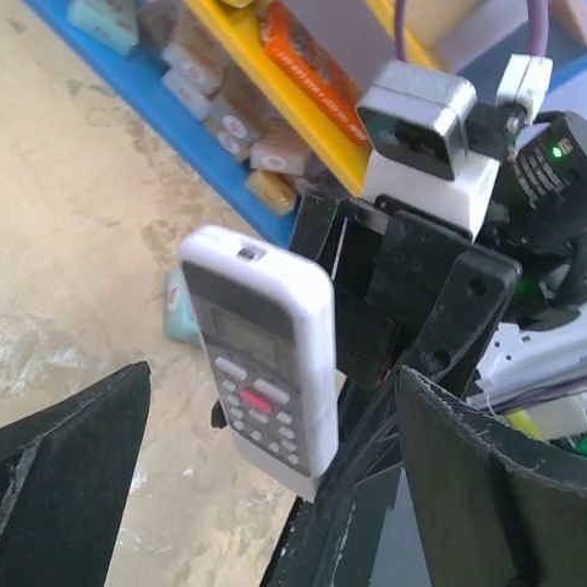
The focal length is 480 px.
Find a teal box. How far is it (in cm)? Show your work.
Position in the image: (108, 21)
Edge pixels: (77, 28), (137, 28)
Apparent size = 137 - 77 = 60 px
Real size ≈ 6.5 cm
Depth = focal length · real size / apparent size = 480 · 6.5 / 60 = 52.0 cm
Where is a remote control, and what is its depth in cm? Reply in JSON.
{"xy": [262, 302], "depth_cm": 13.6}
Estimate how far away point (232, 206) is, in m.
0.60
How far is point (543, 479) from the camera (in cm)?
6.8
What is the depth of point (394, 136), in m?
0.20
